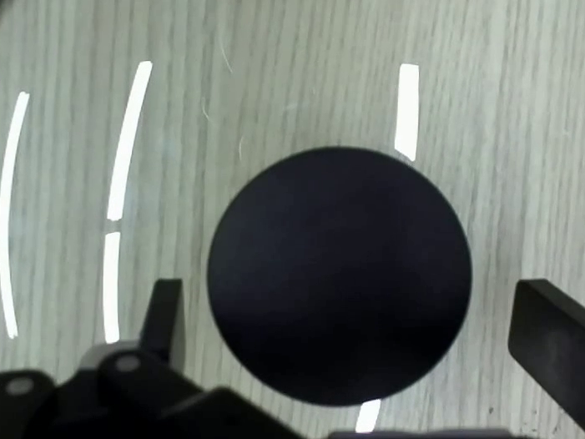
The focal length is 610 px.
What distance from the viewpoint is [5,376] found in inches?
4.06

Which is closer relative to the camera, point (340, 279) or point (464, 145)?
point (340, 279)

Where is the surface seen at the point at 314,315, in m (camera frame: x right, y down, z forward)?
(0.005, 0.022, 0.140)

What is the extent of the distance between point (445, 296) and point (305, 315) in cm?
3.2

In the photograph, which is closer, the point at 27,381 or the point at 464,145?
the point at 27,381

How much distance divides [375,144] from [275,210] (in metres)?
0.068

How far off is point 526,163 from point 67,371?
162 millimetres

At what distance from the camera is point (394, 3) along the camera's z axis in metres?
0.194

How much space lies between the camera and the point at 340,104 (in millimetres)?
195

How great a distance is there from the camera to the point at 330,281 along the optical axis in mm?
139

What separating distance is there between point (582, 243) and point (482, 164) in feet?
0.131

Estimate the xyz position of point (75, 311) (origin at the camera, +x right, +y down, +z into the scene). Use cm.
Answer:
(-7.1, 3.0, 19.4)

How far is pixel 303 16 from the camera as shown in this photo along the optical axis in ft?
0.632

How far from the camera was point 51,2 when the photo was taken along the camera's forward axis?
0.188m

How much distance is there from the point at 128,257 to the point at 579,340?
0.421 feet

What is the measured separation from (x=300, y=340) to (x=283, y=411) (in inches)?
2.80

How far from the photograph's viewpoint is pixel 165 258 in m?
0.195

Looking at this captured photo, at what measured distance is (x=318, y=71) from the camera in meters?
0.194

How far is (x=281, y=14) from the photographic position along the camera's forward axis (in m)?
0.192

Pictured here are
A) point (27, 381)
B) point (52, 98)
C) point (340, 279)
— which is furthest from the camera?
point (52, 98)

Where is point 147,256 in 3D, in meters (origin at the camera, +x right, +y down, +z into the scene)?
(-0.047, 0.012, 0.194)

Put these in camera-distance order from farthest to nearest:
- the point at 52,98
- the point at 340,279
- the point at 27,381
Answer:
1. the point at 52,98
2. the point at 340,279
3. the point at 27,381
